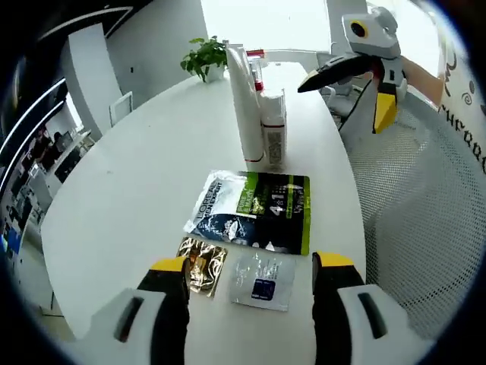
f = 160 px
Tell me the distance from the viewpoint to the white bottle @ x=272, y=109. Use cm.
17.7 centimeters

Ignore everything else; how wide is the white bottle @ x=272, y=109? Use cm.
2.9 centimeters

